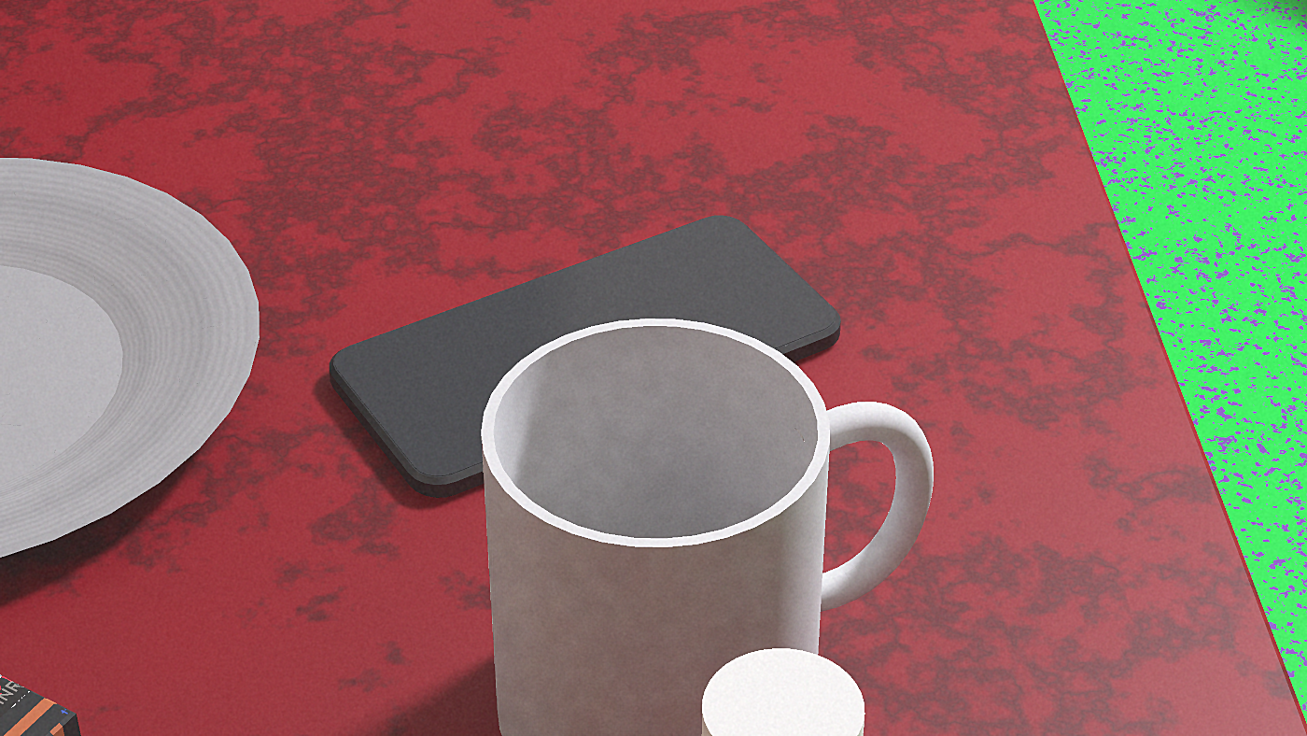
Q1. how far is the mug at column 664, row 472 from the phone at column 478, row 341 in real life
Measure in cm.
A1. 12.7

Q2. distance from camera to the mug at column 664, row 472? Measure in cm.
A2. 69.7

Q3. Q: distance between the point at column 619, row 646 and the point at column 688, row 559? Measure in cm.
A3. 3.4

Q4. distance the point at column 3, row 716 and the point at column 1, row 243
Measure in cm.
A4. 30.7

